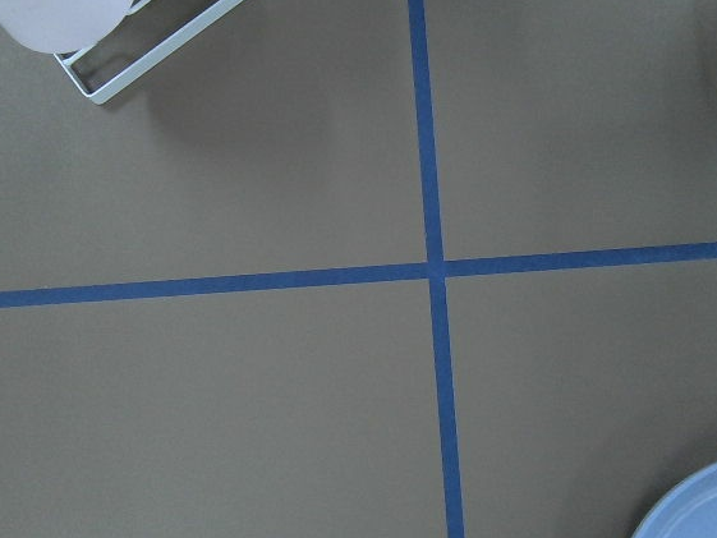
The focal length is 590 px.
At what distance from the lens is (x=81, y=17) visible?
0.925 feet

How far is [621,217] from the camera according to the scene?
1.193ft

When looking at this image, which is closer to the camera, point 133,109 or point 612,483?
point 612,483

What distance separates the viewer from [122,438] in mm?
370

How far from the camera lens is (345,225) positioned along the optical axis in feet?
1.22

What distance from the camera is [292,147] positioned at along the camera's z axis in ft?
1.24

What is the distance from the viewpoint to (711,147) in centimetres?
36.4

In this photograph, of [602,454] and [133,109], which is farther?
[133,109]

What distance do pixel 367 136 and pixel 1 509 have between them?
0.33 m

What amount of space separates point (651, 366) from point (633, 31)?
8.08 inches

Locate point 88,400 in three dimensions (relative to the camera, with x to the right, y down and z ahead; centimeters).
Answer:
(-17.0, 8.3, 37.2)

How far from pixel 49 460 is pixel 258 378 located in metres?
0.14

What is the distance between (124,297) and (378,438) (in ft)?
0.60

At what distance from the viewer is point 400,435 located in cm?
36.3

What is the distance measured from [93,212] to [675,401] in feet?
1.24

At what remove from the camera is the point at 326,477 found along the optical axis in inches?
14.30

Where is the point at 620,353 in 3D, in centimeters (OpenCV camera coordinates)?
(15.8, 5.1, 36.0)

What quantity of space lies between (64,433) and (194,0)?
289 millimetres

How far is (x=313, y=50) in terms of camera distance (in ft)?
1.25

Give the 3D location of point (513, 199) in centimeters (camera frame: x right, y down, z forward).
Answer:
(9.5, -4.2, 36.8)
